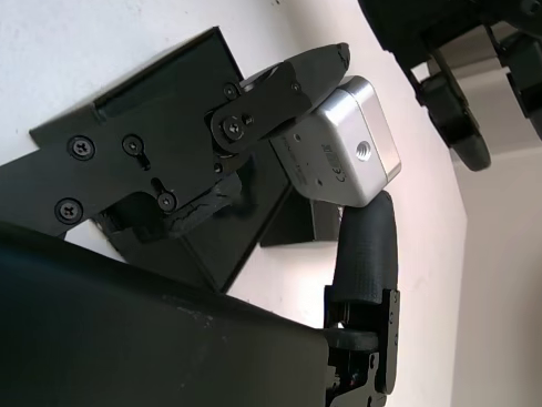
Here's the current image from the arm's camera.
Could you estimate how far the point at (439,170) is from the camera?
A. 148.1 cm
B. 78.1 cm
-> B
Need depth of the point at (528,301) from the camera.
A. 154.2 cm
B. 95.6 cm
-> B
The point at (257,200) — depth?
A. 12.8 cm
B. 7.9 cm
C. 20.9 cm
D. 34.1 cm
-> C
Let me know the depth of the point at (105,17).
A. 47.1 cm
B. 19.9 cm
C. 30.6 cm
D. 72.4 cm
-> B
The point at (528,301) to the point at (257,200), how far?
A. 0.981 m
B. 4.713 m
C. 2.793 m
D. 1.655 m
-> A
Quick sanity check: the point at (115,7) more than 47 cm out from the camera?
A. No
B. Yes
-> A
